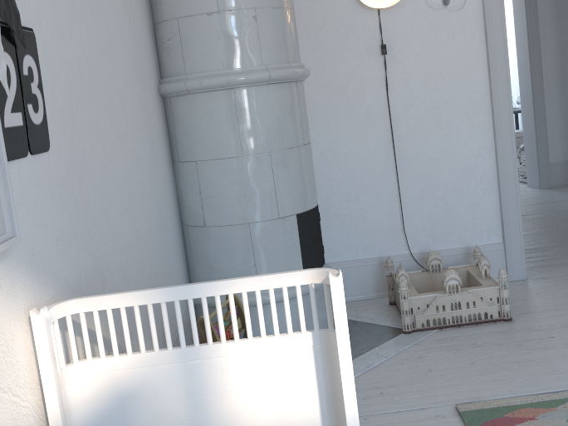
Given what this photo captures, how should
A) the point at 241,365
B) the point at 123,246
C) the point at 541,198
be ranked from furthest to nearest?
the point at 541,198 → the point at 123,246 → the point at 241,365

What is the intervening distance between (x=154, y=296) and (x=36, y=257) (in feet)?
0.94

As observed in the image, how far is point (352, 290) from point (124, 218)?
1926 mm

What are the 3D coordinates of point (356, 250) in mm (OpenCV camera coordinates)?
(414, 212, 4181)

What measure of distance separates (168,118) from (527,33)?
442cm

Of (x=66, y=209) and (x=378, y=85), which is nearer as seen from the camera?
(x=66, y=209)

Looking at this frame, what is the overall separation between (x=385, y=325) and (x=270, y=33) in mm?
1538

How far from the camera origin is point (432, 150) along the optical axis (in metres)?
4.09

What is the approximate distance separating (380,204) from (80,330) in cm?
245

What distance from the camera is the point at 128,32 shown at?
3.00 meters

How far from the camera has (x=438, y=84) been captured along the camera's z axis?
402cm

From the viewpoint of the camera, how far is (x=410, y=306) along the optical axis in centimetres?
354

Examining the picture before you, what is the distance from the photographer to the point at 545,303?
3.71m

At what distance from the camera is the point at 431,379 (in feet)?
9.82

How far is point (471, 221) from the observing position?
4150mm

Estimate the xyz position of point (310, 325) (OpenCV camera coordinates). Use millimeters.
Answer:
(133, 548, 3624)

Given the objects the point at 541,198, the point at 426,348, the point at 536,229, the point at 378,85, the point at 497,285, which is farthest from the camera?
the point at 541,198

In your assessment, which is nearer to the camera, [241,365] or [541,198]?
[241,365]

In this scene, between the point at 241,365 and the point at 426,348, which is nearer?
the point at 241,365

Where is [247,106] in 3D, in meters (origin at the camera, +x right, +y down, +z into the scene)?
(-0.17, -0.49, 3.39)

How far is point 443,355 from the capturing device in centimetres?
322

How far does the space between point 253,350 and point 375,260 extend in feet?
8.32

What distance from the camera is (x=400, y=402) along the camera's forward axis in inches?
111
